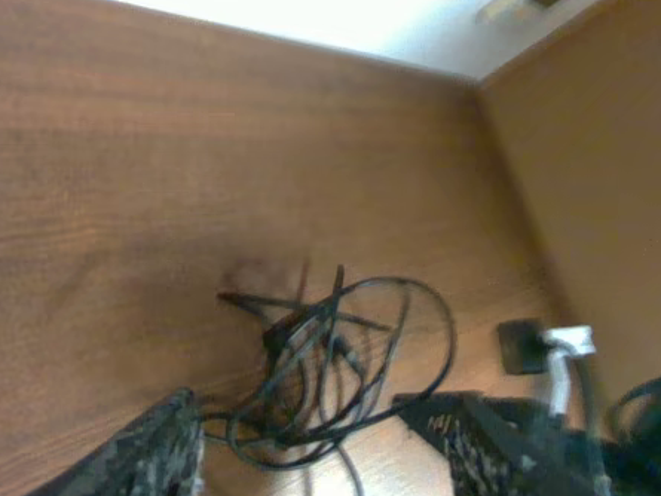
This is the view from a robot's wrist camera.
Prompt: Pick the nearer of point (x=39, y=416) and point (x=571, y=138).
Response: point (x=39, y=416)

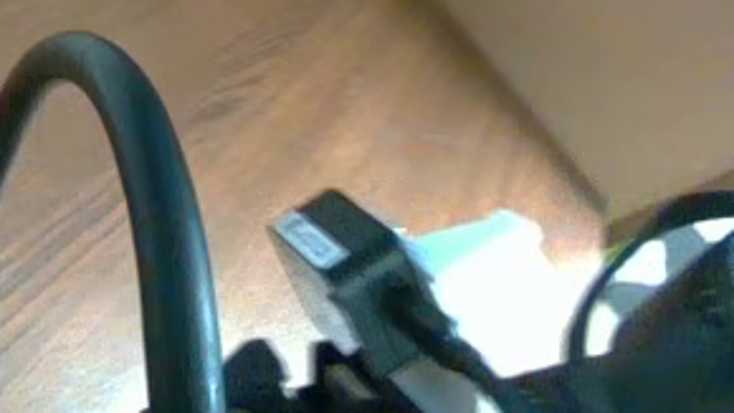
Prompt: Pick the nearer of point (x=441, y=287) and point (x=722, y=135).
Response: point (x=441, y=287)

